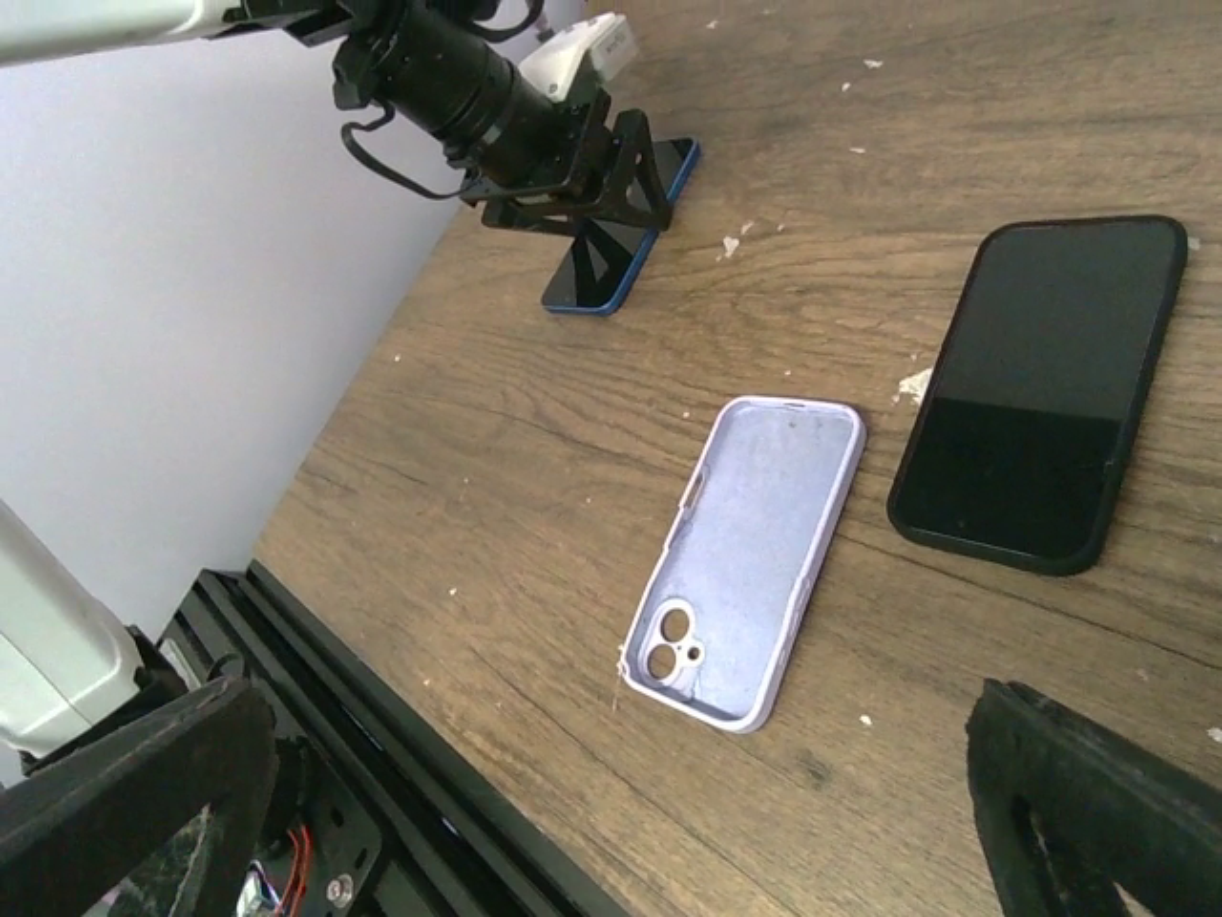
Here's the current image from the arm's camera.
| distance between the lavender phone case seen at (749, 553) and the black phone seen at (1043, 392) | 0.135 metres |
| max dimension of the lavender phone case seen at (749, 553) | 0.154 metres |
